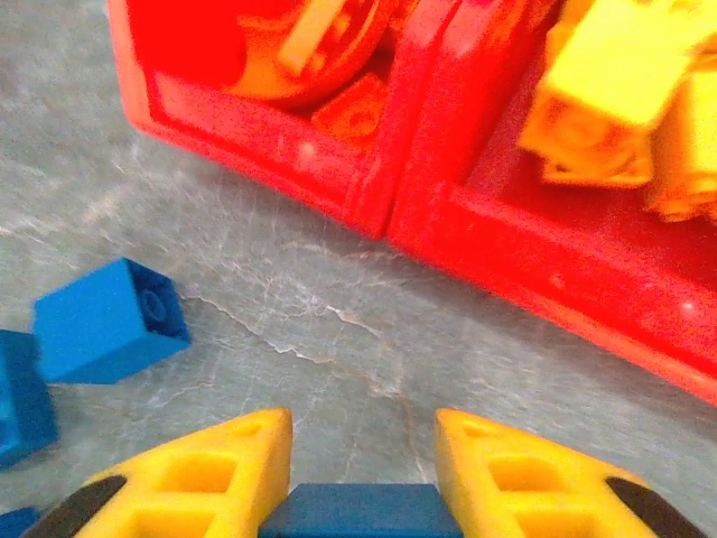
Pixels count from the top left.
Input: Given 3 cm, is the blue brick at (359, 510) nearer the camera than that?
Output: no
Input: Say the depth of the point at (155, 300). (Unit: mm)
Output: 165 mm
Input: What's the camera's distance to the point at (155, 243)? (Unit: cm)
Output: 19.4 cm
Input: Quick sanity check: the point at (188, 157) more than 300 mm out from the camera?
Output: no
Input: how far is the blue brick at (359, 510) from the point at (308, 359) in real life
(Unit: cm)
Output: 9.5 cm
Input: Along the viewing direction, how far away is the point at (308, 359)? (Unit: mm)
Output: 170 mm
